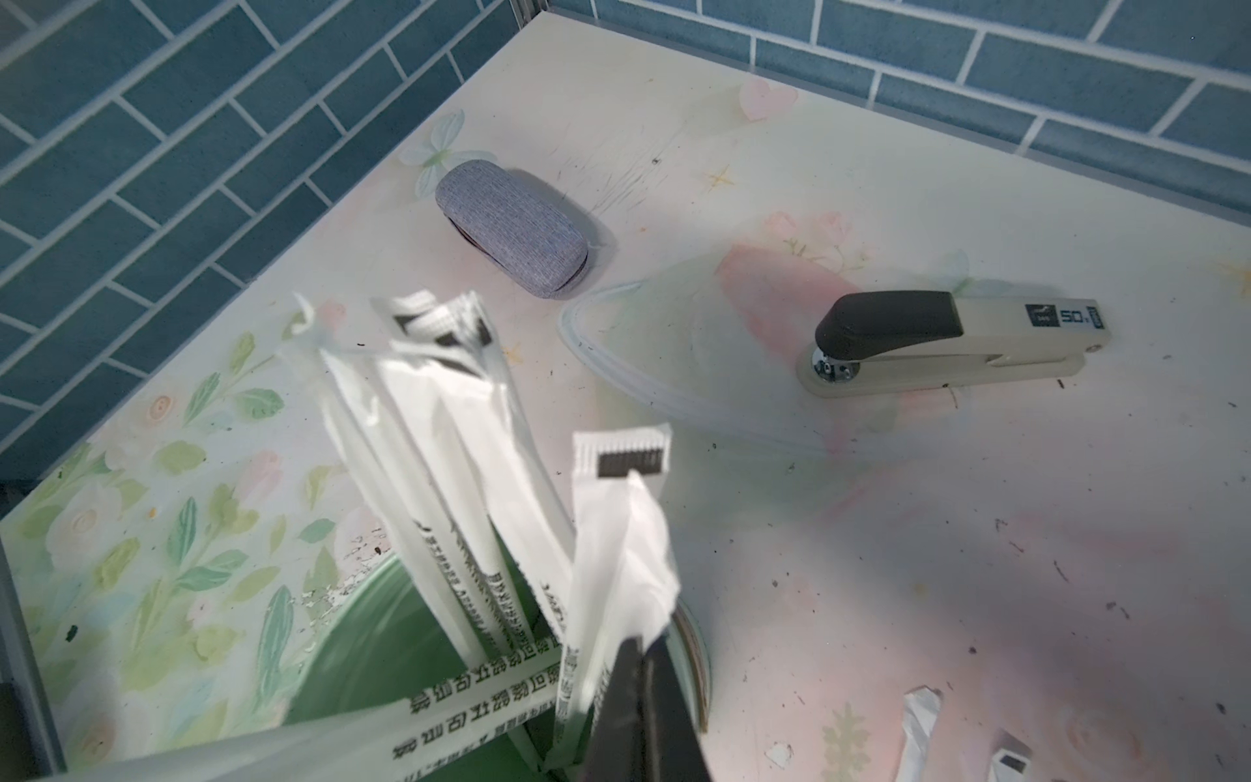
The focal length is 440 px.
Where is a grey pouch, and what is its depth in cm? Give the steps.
Position in the image: (510, 223)
Opposite edges: (487, 255), (537, 196)
Apparent size = √((537 - 487)² + (255 - 196)²) = 77 px
Real size ≈ 5.8 cm
Depth = focal length · real size / apparent size = 440 · 5.8 / 77 = 33.1 cm
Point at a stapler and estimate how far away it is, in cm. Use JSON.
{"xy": [896, 340], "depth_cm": 23.0}
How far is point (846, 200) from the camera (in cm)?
33.5
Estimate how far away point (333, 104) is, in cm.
45.6
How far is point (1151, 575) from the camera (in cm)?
21.5
